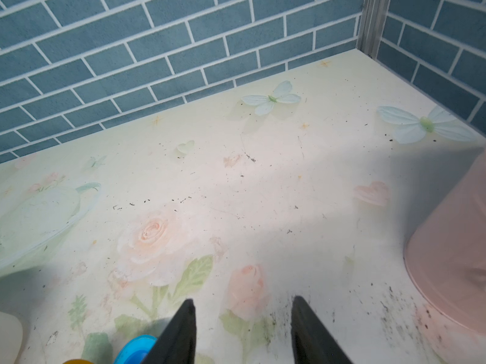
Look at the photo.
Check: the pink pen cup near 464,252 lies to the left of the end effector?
No.
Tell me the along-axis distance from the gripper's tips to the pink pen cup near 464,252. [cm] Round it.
4cm.
